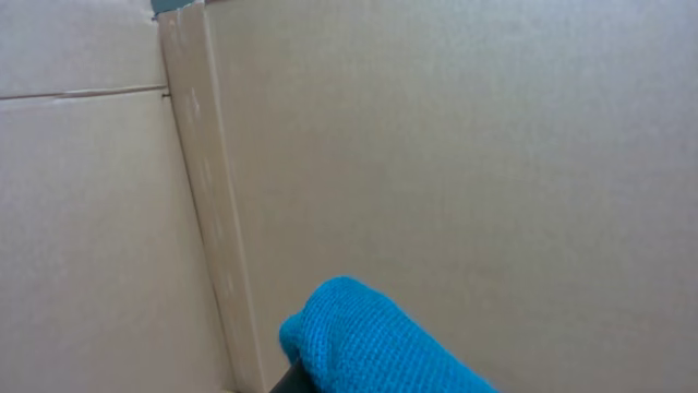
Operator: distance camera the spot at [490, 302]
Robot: 18.9 in
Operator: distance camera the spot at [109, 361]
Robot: 21.5 in
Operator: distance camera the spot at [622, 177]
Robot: 15.2 in
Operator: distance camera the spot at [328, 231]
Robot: 21.3 in
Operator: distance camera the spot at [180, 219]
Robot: 25.0 in
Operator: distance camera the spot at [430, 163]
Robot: 17.9 in
